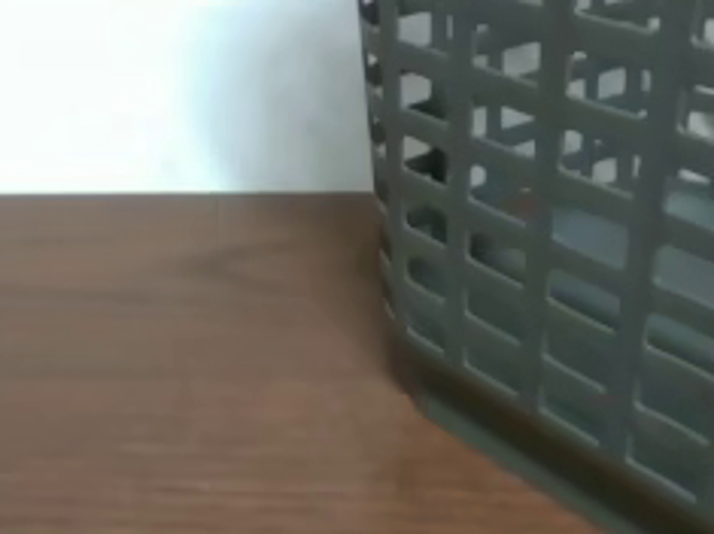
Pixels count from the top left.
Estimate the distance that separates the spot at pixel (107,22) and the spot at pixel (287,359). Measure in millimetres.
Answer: 246 millimetres.
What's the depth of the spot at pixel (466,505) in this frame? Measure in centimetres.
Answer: 37.0 centimetres.
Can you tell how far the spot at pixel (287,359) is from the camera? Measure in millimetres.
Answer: 459 millimetres.
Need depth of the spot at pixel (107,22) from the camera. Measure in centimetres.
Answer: 57.8 centimetres.
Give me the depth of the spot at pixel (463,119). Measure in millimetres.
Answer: 319 millimetres.
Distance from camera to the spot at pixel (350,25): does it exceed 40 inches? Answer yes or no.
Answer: No.
